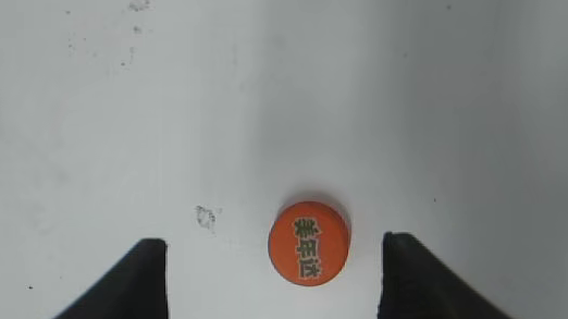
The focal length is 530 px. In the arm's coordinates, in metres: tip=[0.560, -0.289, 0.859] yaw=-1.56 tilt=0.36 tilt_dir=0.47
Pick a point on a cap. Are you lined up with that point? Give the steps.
Cap: pixel (307, 241)
Spot straight below the gripper: (302, 221)
Gap right in the image ≈ 0.002 m
Gap up in the image ≈ -0.007 m
Image right, in the arm's axes = (cos(yaw), sin(yaw)) = (cos(-1.56), sin(-1.56)) = (0.011, -1.000)
Image up, in the arm's axes = (-sin(yaw), cos(yaw)) = (1.000, 0.011)
Move = gap right × image right + gap up × image up = 0.002 × (0.011, -1.000) + (-0.007) × (1.000, 0.011) = (-0.007, -0.002) m
Goal = tip + move = (0.560, -0.289) + (-0.007, -0.002) = (0.553, -0.291) m
Length of the move = √((-0.007)² + (-0.002)²) = 0.007 m
Lined up (within 0.02 m)? 0.007 < 0.02, so yes
